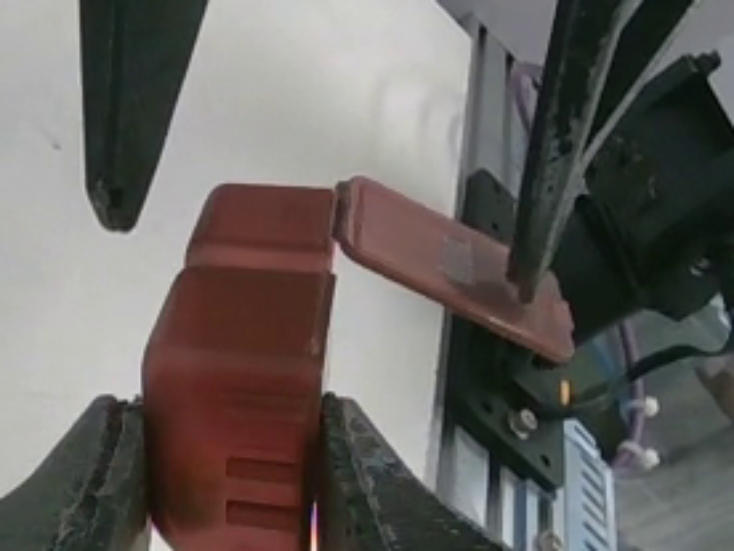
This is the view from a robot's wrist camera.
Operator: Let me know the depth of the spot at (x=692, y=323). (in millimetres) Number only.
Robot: 524
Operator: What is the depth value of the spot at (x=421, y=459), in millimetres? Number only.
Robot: 410
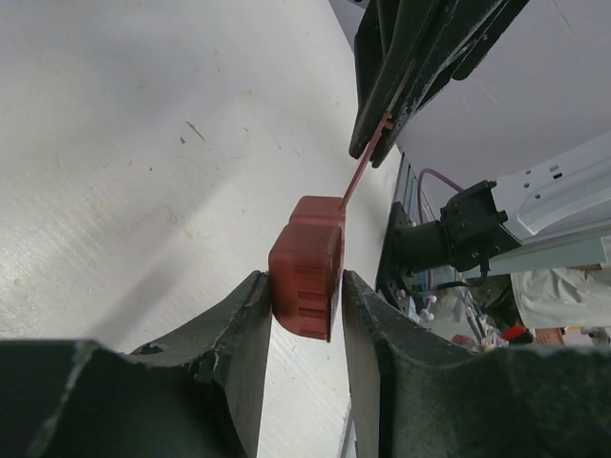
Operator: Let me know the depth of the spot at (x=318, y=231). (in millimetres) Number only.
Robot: 139
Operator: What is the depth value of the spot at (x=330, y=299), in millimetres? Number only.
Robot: 130
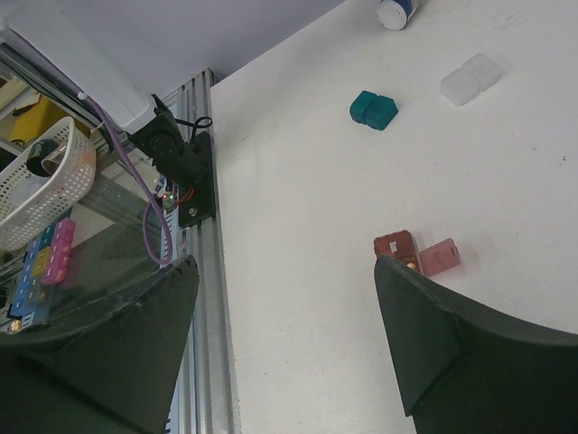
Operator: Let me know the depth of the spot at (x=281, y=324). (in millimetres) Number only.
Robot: 412
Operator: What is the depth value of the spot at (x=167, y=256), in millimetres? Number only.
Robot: 565
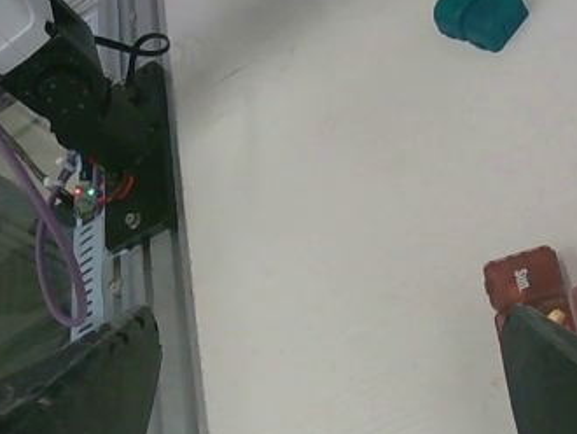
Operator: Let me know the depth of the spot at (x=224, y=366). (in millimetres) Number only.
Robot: 463
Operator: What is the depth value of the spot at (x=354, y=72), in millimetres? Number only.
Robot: 527
